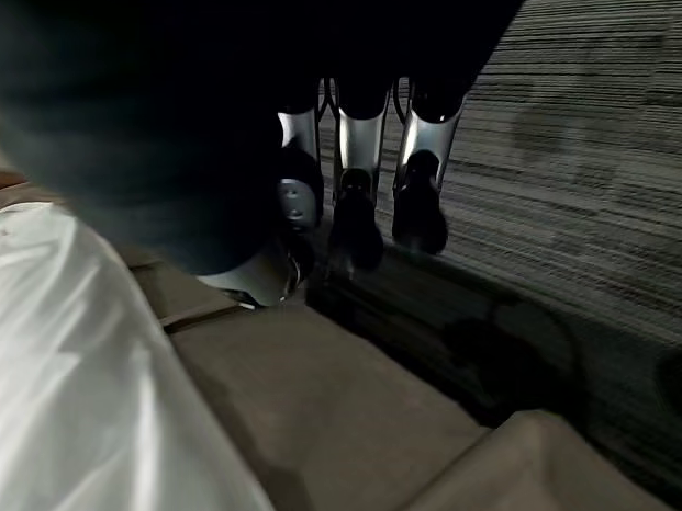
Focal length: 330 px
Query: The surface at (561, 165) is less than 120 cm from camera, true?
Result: yes
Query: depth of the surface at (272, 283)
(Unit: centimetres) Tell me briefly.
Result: The surface at (272, 283) is at a depth of 9.2 cm.
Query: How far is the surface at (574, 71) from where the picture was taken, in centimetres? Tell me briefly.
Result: From the viewpoint of this photo, the surface at (574, 71) is 47.8 cm away.
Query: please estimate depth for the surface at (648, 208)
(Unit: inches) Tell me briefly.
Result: In this image, the depth of the surface at (648, 208) is roughly 17.4 in.
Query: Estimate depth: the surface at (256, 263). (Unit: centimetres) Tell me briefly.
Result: The surface at (256, 263) lies at roughly 8.5 cm from the camera.
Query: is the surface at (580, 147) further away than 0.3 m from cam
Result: yes
